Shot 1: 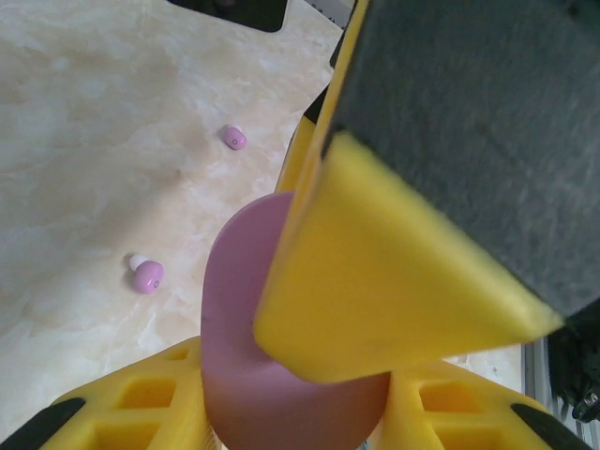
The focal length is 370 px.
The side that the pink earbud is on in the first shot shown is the left.
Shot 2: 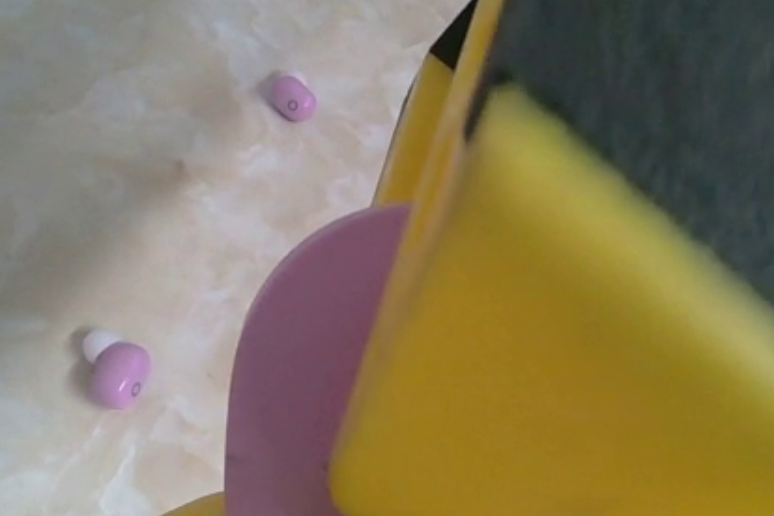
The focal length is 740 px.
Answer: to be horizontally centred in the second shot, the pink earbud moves right.
